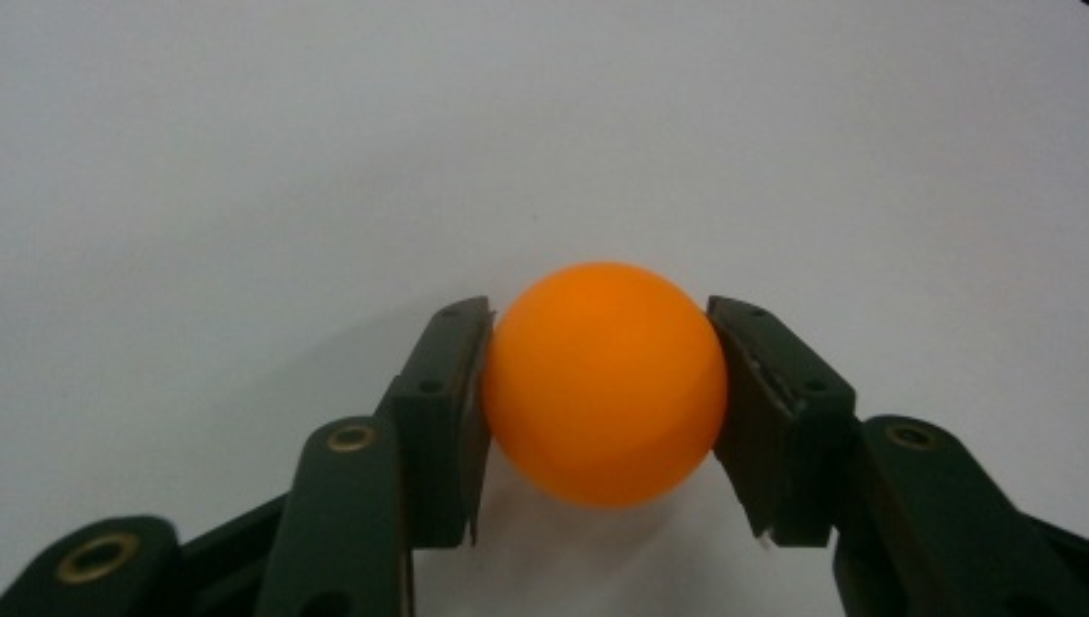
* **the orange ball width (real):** 34 mm
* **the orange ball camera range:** 69 mm
